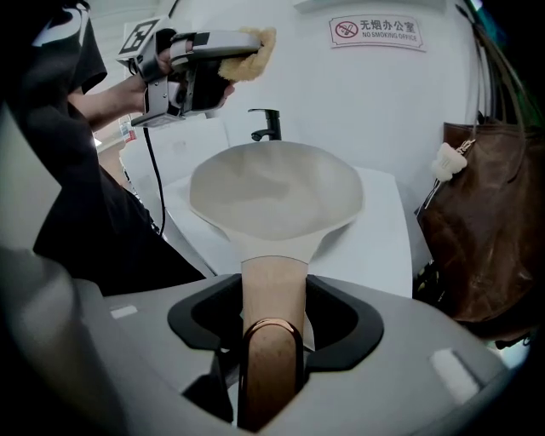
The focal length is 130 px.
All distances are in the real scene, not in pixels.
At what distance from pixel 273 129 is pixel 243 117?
0.268 m

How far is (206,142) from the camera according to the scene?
0.537 meters

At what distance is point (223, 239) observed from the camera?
185 mm

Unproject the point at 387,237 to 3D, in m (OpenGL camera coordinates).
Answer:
(0.160, -0.032, -0.144)

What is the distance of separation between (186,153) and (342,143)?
2.047 ft

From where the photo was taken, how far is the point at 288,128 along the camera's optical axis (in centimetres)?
40.7

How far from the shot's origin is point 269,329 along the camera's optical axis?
0.071 m

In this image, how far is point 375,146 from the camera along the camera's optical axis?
276 mm

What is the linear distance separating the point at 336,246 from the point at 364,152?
322 millimetres

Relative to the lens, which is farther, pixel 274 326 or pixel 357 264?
pixel 357 264

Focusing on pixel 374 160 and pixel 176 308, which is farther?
pixel 374 160

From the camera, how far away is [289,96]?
33.7cm

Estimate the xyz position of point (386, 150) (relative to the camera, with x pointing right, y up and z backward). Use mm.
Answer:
(308, 175, -260)

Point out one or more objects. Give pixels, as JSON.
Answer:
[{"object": "pan", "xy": [277, 187]}]

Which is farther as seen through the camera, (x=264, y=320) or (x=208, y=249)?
(x=208, y=249)

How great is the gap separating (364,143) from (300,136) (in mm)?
210

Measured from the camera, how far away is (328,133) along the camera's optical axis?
13.39 inches

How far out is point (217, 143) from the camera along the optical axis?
57.9 centimetres
